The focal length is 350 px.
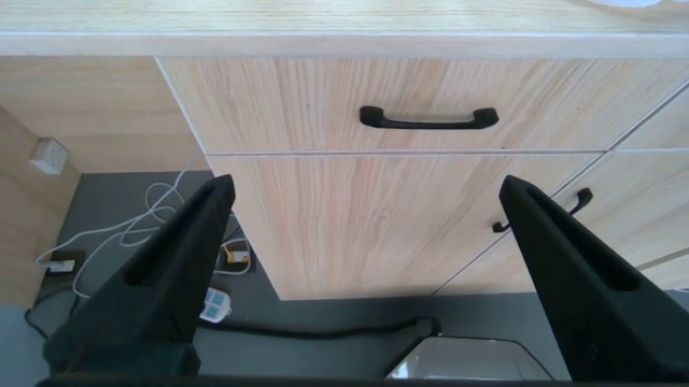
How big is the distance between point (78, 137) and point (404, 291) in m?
1.116

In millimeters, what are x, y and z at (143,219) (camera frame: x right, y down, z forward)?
(-667, 65, 1199)

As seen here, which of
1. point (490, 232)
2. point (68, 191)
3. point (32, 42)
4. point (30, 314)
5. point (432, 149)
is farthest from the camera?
point (68, 191)

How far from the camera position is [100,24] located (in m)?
0.269

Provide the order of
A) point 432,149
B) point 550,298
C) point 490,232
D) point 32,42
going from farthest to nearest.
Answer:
point 490,232
point 432,149
point 32,42
point 550,298

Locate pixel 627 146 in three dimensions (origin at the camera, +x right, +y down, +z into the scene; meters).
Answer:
(0.354, -0.067, 0.439)

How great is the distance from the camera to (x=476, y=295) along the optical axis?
117.5 centimetres

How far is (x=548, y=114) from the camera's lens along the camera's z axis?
379 millimetres

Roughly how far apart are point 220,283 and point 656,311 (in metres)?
1.185

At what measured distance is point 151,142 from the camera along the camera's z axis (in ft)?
3.735

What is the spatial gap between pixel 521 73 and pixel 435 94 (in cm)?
7.8

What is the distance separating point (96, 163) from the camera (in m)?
1.224

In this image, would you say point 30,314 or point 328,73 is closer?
point 328,73

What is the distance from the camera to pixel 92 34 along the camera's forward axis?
267 mm

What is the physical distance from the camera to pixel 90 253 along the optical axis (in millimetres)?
1144

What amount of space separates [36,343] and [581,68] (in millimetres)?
1420

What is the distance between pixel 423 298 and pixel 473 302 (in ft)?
0.538

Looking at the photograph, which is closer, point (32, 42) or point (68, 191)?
point (32, 42)

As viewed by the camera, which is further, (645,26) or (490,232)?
(490,232)

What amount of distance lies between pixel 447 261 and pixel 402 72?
60.2cm

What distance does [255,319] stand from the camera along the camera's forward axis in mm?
1106

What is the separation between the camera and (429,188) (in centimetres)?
51.0

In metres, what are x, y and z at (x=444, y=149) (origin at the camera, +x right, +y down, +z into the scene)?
(0.122, -0.061, 0.426)
